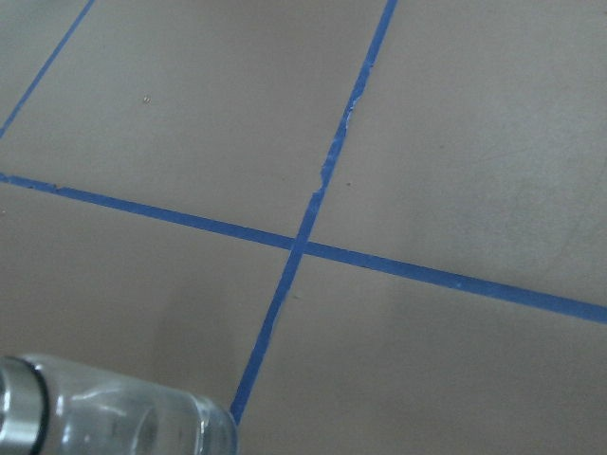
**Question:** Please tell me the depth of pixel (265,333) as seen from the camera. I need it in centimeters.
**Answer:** Roughly 30.3 centimeters.

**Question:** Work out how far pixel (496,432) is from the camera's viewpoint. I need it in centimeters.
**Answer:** Roughly 24.1 centimeters.

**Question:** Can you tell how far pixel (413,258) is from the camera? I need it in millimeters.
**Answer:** Roughly 297 millimeters.

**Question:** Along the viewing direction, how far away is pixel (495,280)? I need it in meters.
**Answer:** Roughly 0.276 meters.

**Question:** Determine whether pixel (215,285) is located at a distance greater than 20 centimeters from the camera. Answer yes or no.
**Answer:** Yes.

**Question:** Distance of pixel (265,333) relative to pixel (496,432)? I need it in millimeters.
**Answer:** Roughly 152 millimeters.

